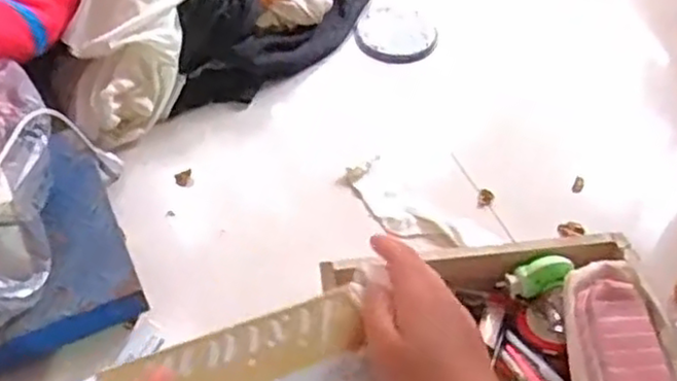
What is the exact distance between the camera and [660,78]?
1324 mm

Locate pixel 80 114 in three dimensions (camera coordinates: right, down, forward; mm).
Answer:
(-372, -109, 1024)

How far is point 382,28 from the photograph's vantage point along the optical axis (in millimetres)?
1233

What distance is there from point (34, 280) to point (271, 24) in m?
0.565

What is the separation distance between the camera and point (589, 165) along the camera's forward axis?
1167 mm

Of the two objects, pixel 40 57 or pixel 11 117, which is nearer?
pixel 11 117

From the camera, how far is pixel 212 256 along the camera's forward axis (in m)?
0.953

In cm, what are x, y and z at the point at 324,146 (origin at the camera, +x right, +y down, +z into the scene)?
(-2.1, -6.5, 106.2)

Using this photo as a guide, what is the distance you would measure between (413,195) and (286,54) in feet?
1.062

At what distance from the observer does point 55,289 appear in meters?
0.811

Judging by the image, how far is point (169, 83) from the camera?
104.4 centimetres

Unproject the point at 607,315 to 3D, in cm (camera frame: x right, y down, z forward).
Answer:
(28.3, 13.1, 76.1)

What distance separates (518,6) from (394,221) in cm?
59.3

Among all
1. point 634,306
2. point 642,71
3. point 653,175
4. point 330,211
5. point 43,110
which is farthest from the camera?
point 642,71

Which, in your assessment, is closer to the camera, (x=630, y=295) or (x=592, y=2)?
(x=630, y=295)

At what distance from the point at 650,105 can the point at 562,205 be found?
41.8cm

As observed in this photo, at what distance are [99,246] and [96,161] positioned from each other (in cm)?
17.1

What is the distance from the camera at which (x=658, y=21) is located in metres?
1.312

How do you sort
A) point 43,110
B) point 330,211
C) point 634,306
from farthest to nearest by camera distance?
point 330,211 → point 43,110 → point 634,306

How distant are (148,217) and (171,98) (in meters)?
0.201

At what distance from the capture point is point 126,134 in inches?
41.34

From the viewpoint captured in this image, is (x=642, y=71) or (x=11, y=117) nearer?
(x=11, y=117)

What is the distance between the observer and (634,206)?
1100 mm
